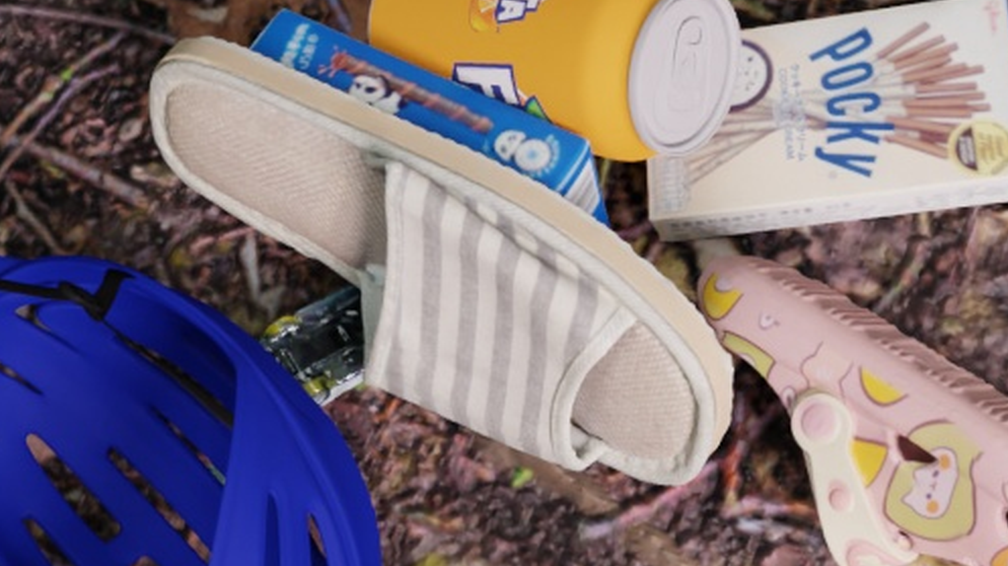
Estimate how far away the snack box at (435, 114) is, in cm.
76.2
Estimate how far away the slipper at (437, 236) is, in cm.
71.9
